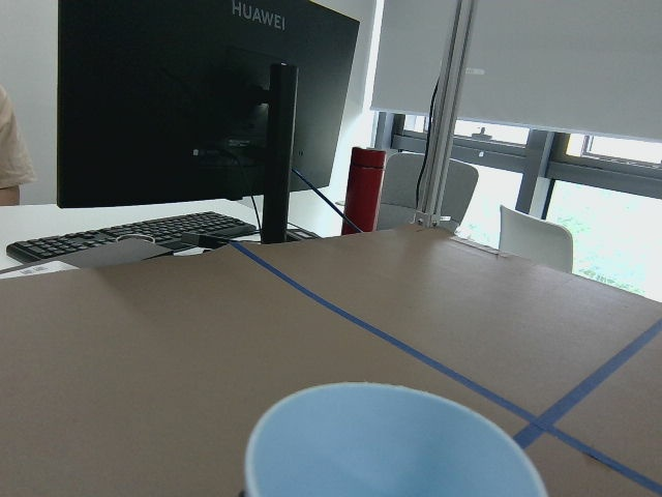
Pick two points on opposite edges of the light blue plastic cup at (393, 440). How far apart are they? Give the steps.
Actual size ≈ 9.2 cm
Edges: (249, 440), (511, 440)
Apparent size = 511 − 249 = 262 px
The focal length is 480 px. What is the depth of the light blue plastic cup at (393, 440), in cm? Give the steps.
Distance from the camera = focal length × actual size ÷ apparent size = 480 × 9.2 ÷ 262 = 16.9 cm
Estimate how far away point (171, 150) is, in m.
0.639
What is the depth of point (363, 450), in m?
0.184
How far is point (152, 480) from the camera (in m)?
0.237
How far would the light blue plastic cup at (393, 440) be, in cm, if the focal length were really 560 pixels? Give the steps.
Distance from the camera = focal length × actual size ÷ apparent size = 560 × 9.2 ÷ 262 = 19.7 cm
